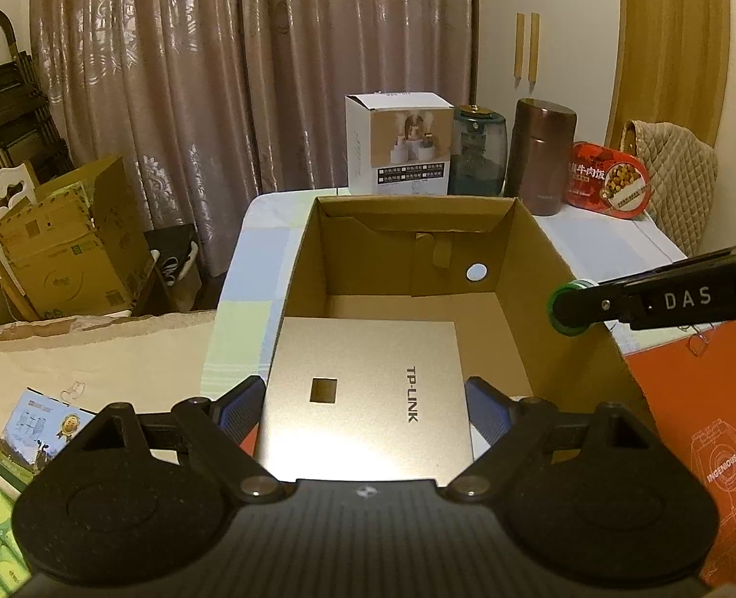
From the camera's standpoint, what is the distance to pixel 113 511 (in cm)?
4.4

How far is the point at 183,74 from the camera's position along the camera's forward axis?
1.073 m

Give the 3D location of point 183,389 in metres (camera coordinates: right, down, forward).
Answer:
(-0.364, 0.180, 0.635)

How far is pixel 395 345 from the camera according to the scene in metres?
0.164

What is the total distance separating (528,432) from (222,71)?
1.525 meters

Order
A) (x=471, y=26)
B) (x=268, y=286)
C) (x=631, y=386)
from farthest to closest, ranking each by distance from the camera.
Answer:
(x=471, y=26) → (x=268, y=286) → (x=631, y=386)

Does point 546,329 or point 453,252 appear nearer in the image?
point 546,329

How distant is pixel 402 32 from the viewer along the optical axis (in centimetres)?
108.2

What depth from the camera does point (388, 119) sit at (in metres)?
0.455

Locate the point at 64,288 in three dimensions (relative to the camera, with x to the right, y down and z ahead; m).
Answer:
(-0.883, -0.027, 0.779)

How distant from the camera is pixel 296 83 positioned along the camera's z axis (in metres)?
1.171

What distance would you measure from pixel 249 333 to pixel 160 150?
4.387ft

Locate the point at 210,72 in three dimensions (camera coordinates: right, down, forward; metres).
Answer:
(-0.613, -0.878, 1.106)

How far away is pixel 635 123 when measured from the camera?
55.5 cm

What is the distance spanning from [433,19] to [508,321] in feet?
4.359

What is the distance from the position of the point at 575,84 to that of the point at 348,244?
2.543 feet

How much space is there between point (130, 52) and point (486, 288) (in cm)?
153.1

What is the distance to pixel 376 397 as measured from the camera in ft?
0.475

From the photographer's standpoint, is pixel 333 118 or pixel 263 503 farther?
pixel 333 118

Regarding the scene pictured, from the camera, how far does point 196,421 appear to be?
8.3cm

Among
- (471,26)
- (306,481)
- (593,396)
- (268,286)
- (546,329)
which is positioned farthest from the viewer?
(471,26)

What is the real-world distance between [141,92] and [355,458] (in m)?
1.578

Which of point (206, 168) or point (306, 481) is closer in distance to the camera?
point (306, 481)
